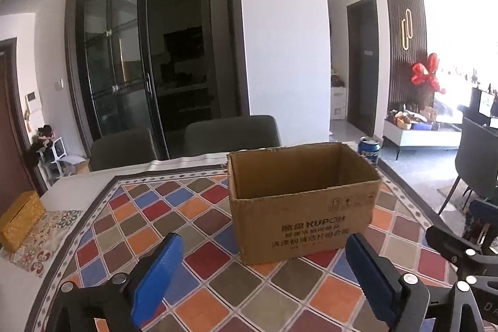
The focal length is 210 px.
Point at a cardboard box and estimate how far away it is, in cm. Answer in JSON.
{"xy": [298, 200], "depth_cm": 28.1}
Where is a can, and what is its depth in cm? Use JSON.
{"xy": [367, 147], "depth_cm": 51.2}
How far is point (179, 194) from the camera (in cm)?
55.6
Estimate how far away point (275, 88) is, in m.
1.380
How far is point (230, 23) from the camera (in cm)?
118.0
